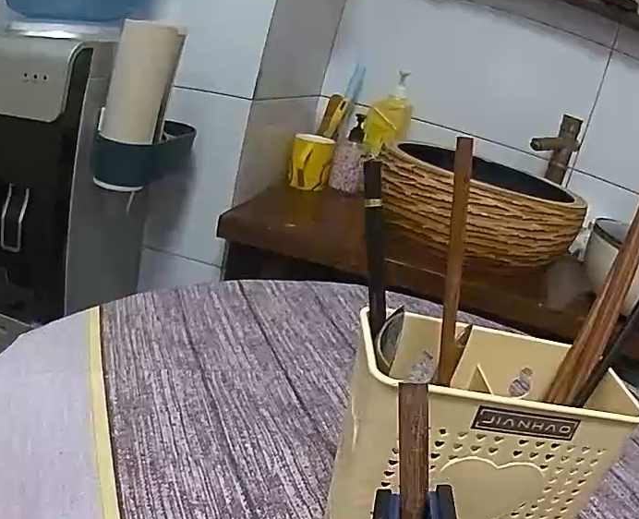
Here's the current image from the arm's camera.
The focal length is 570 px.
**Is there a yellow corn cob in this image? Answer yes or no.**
no

**Estimate the camera's range to the dark wooden chopstick @ 414,478. [centimetres] Number only. Not visible? Then just say N/A.**
11.3

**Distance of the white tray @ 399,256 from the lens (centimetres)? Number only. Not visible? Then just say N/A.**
N/A

